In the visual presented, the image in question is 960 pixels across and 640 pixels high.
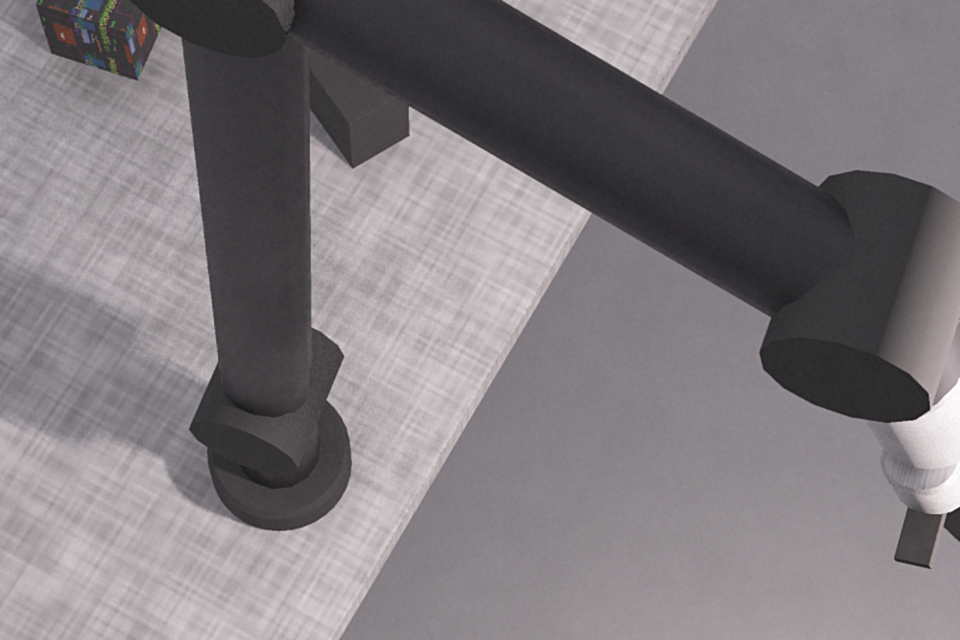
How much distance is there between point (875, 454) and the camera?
2.447 meters

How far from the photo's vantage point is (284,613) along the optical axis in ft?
5.449

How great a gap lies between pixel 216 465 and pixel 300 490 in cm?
6.1

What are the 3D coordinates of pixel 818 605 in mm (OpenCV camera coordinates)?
(336, 283, 2386)

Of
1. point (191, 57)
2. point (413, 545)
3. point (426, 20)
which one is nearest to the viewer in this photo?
point (426, 20)

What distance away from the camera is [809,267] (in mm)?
1007

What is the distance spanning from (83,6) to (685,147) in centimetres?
85.1

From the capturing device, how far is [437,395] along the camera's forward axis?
5.652 feet

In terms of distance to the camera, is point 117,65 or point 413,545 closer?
point 117,65

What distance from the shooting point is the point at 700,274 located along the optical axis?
103.2 cm

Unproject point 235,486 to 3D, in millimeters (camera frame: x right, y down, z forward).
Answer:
(-169, 115, 1658)

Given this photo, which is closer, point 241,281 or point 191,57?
point 191,57

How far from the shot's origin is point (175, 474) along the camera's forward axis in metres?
1.698

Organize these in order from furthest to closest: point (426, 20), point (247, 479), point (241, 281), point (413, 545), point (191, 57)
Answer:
point (413, 545)
point (247, 479)
point (241, 281)
point (191, 57)
point (426, 20)

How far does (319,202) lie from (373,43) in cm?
78.7

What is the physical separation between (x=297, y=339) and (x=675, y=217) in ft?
1.503

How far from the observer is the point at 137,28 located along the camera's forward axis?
177.1 cm

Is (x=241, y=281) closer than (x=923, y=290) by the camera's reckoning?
No

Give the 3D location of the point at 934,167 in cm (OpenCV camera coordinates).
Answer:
(48.5, -16.3, 257.0)

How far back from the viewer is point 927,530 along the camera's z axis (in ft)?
3.876

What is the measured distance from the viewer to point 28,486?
1.693 metres

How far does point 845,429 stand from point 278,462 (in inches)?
40.81

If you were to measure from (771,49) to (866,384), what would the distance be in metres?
1.642
